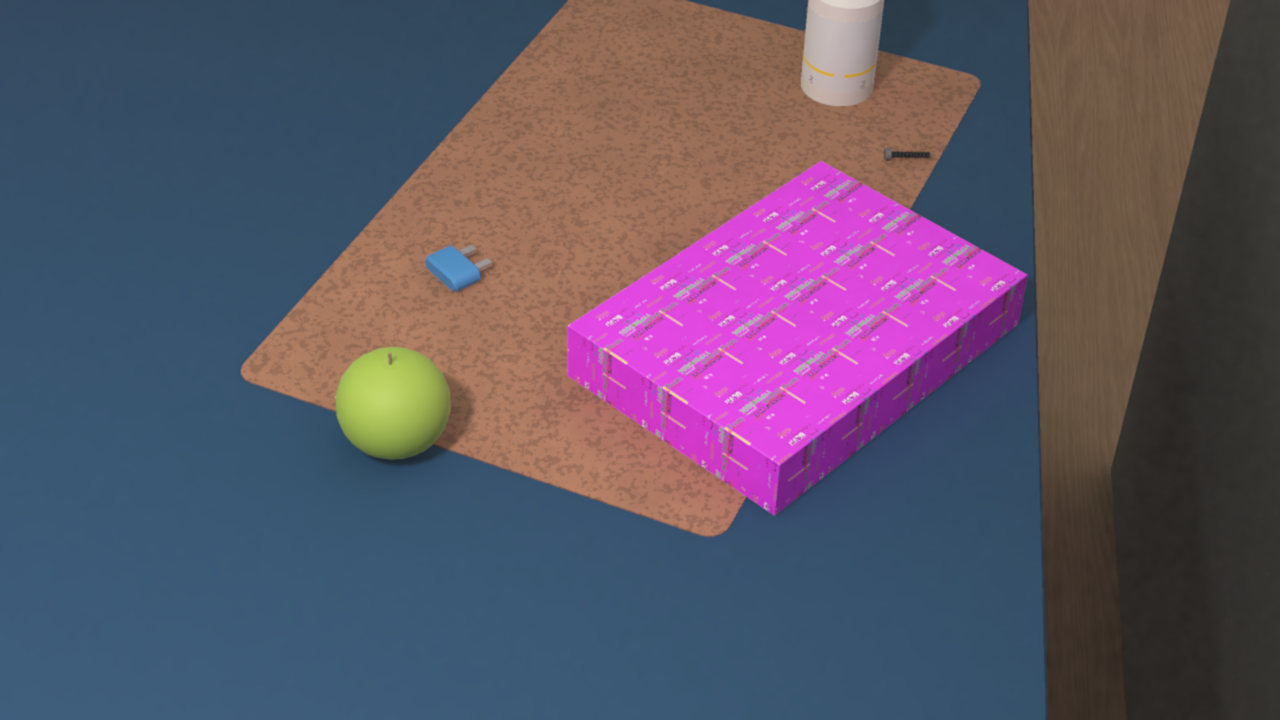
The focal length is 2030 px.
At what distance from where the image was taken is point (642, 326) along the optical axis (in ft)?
5.052

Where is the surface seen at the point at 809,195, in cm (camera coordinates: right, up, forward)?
(13.9, 13.5, 166.8)

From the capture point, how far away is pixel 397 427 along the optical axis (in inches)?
57.19

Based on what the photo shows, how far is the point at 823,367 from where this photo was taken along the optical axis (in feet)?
4.956

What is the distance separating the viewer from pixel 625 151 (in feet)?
5.892

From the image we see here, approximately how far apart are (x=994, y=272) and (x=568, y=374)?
1.130 feet

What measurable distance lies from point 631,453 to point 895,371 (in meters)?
0.205

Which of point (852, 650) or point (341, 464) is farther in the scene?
point (341, 464)

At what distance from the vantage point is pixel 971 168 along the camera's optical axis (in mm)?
1792

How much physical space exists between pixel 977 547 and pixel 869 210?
1.084 feet

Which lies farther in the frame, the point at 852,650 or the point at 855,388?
the point at 855,388

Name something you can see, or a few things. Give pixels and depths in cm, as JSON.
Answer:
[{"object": "box", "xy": [795, 333], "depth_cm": 153.9}]

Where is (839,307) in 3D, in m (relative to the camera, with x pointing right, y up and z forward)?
(0.153, 0.040, 1.563)

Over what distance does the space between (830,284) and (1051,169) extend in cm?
154.5

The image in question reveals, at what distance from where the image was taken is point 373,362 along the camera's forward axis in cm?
146.7

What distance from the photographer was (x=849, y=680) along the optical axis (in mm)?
1359

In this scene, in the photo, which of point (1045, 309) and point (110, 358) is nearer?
point (110, 358)

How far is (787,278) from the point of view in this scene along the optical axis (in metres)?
1.587
